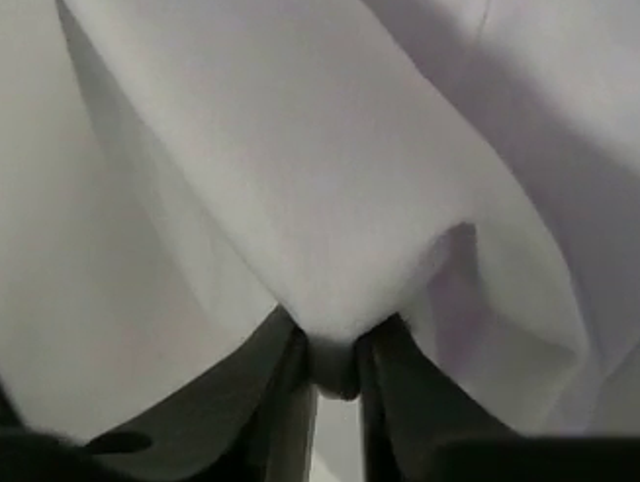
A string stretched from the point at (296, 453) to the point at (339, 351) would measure 16 mm.
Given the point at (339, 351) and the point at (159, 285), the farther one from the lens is the point at (159, 285).
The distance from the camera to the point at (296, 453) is 110 mm.
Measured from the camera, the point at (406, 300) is 124 mm away.
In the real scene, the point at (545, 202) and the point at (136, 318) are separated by 291 mm, point to point.
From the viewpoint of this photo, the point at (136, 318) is 431 mm away.
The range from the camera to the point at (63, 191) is 478 mm.
